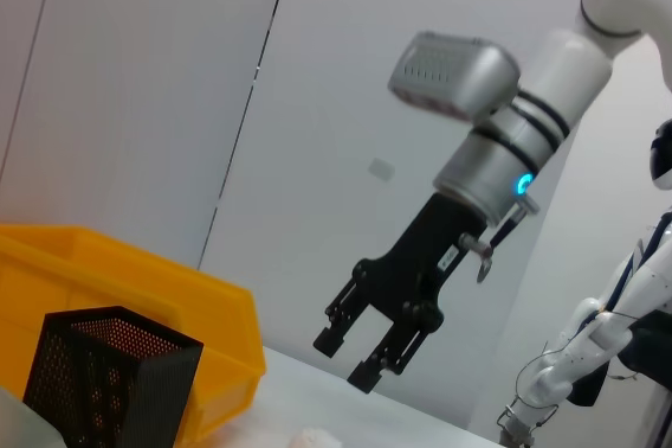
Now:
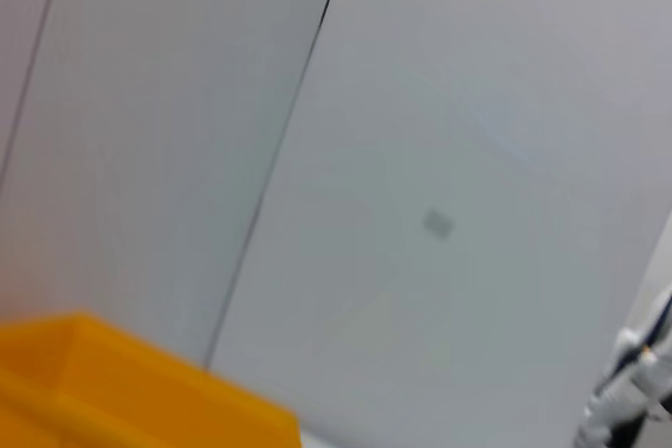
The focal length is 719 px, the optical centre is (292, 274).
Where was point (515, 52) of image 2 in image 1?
[437, 16]
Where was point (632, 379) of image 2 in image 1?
[589, 335]
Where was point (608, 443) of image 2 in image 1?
[571, 398]
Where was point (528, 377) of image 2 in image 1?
[458, 290]
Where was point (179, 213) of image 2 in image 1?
[158, 155]
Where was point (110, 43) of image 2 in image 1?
[96, 3]
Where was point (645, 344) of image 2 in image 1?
[607, 308]
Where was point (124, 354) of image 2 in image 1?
[114, 253]
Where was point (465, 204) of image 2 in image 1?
[402, 147]
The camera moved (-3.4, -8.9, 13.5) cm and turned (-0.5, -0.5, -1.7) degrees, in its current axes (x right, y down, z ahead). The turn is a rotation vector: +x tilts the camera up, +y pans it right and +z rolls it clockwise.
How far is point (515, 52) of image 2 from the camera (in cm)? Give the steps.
In image 1: (437, 16)
Lens distortion: small
With the camera's turn undone = (437, 16) rotated by (0.5, 0.5, 1.7) degrees = (452, 13)
Parallax in x = 452 - 515 = -63 px
Pixels from centre = 452 - 292 = 160 px
Depth = (focal length * move right - pixels from centre * move ahead) / parallax = (719 * (-3.4) - 160 * 13.5) / (-63) = (-2444.6 - 2160) / (-63) = -4604.6 / (-63) = 73.1 cm
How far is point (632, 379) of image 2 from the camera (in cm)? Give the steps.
In image 1: (589, 335)
Lens distortion: small
With the camera's turn undone = (589, 335) rotated by (0.5, 0.5, 1.7) degrees = (594, 338)
Parallax in y = 338 - 379 = -41 px
Pixels from centre = 338 - 274 = 64 px
Depth = (focal length * move down - pixels from centre * move ahead) / parallax = (719 * (-8.9) - 64 * 13.5) / (-41) = (-6399.1 - 864) / (-41) = -7263.1 / (-41) = 177.1 cm
